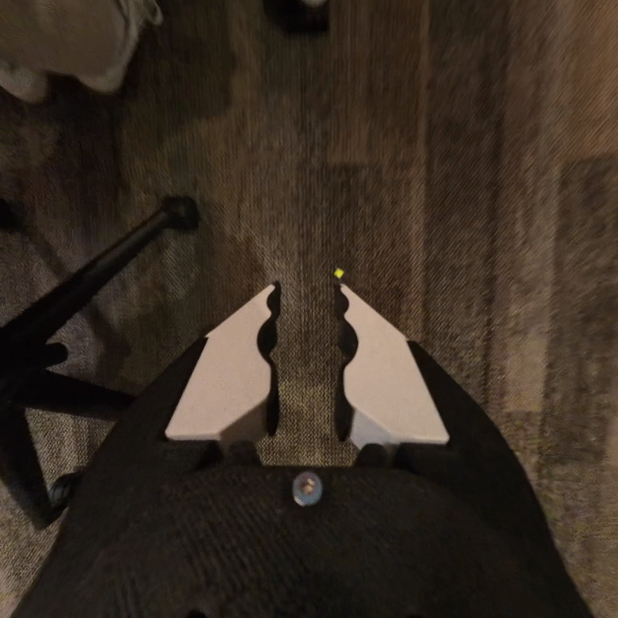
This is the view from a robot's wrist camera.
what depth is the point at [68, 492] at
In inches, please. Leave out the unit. 22.0
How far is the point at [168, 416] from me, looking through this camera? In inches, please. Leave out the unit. 2.6
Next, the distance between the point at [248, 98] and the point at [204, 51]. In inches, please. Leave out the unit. 4.6
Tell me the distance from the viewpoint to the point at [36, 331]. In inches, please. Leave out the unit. 15.0
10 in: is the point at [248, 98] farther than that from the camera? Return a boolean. True
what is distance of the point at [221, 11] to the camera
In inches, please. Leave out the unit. 18.9
